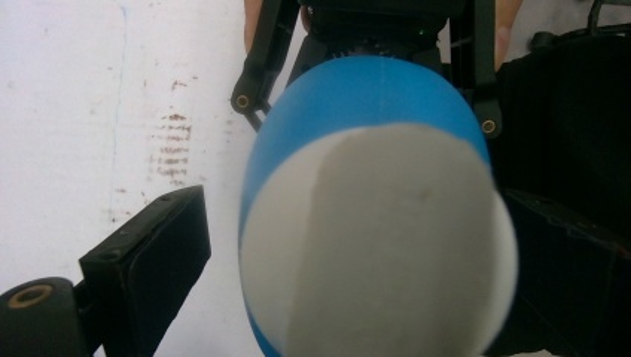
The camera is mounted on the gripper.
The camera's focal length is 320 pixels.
the white cap at (x=387, y=246) depth: 0.050 m.
lens-to-point at (x=587, y=92) distance: 0.298 m.
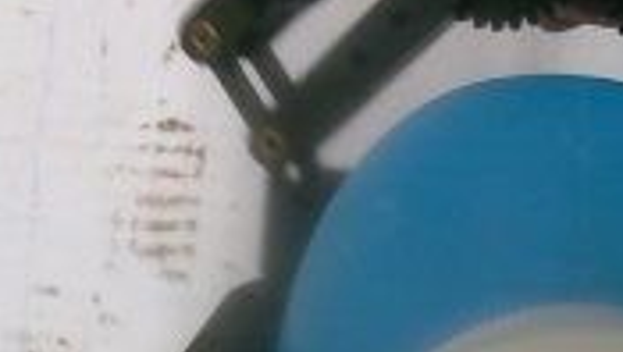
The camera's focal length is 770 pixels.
the bottle at (x=553, y=222) depth: 0.063 m.
lens-to-point at (x=229, y=179) distance: 0.353 m.
